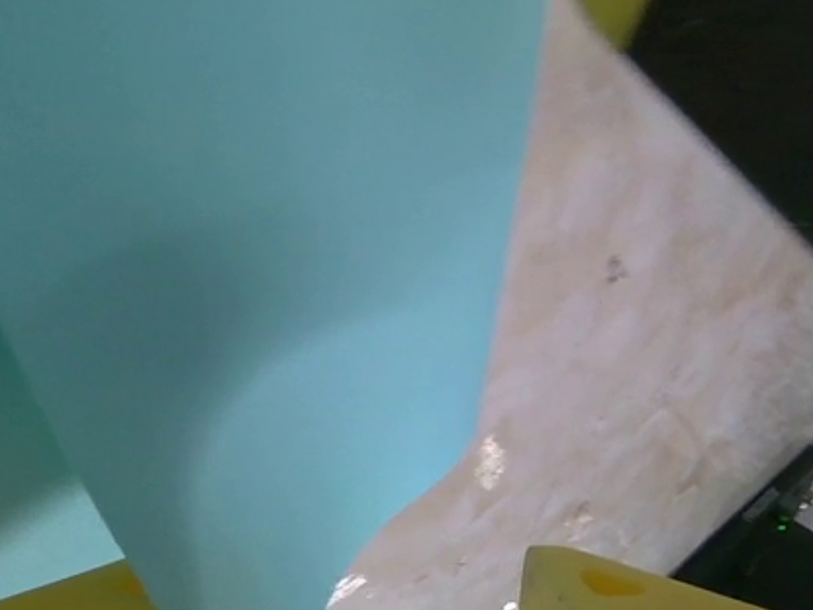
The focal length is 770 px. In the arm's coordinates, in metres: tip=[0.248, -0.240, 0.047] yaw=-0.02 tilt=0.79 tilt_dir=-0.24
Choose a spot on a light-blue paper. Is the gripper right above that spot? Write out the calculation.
Light-blue paper: pixel (196, 75)
Going straight down, the gripper lands at: (224, 444)
Offset right in the picture ≈ 0.004 m
Offset up in the picture ≈ 0.053 m
Picture right, in the arm's axes = (cos(yaw), sin(yaw)) = (cos(-0.02), sin(-0.02)) = (1.000, -0.020)
Picture up, in the arm's axes = (-sin(yaw), cos(yaw)) = (0.020, 1.000)
Move = offset right × picture right + offset up × picture up = 0.004 × (1.000, -0.020) + 0.053 × (0.020, 1.000) = (0.005, 0.053) m
Goal = tip + move = (0.248, -0.240) + (0.005, 0.053) = (0.253, -0.187) m
Length of the move = √(0.005² + 0.053²) = 0.053 m
Lined up (within 0.02 m)? 0.053 ≥ 0.02, so no
